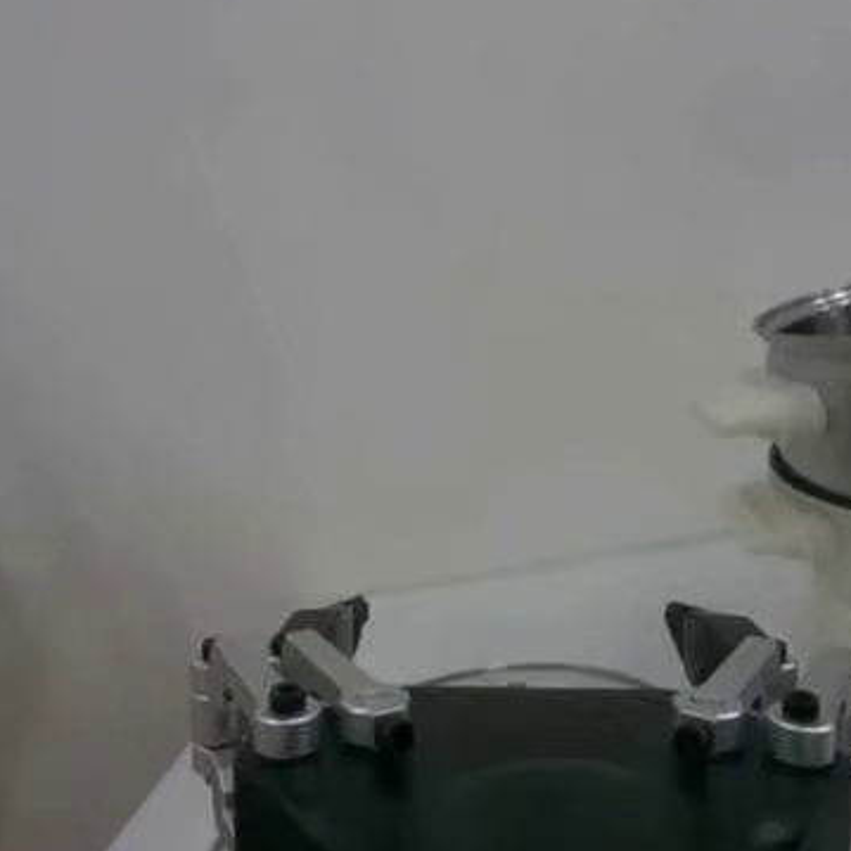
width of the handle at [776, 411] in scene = 6.0 cm
